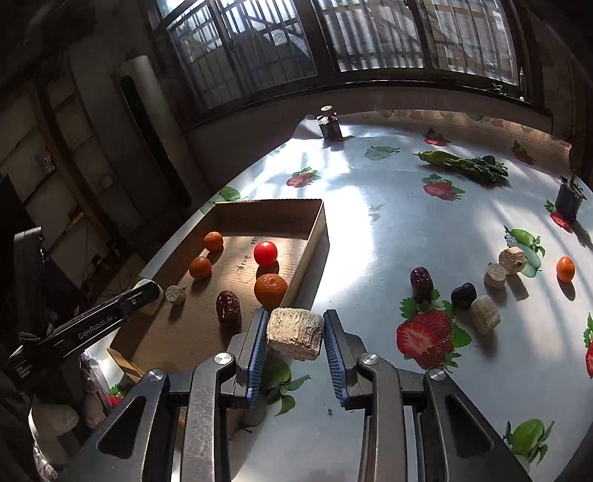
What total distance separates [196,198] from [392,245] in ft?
6.300

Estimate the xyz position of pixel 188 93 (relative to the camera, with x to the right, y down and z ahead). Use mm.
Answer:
(-961, -1485, 1529)

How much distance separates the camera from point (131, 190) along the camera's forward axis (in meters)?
1.505

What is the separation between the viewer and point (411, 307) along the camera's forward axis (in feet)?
0.640

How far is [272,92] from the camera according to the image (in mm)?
1286

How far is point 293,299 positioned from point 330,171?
1.010 feet

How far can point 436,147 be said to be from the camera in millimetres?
415

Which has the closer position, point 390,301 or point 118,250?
point 390,301

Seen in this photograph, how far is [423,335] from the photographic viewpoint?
17.2cm

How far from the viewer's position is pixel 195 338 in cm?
23.5

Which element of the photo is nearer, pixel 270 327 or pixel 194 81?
pixel 270 327

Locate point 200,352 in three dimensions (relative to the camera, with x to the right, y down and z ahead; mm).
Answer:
(-101, 105, 220)

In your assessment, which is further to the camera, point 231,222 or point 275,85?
point 275,85

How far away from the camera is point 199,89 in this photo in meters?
1.553

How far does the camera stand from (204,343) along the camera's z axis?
0.227m

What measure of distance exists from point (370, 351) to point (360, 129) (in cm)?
61.0

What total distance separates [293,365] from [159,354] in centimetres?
17.5

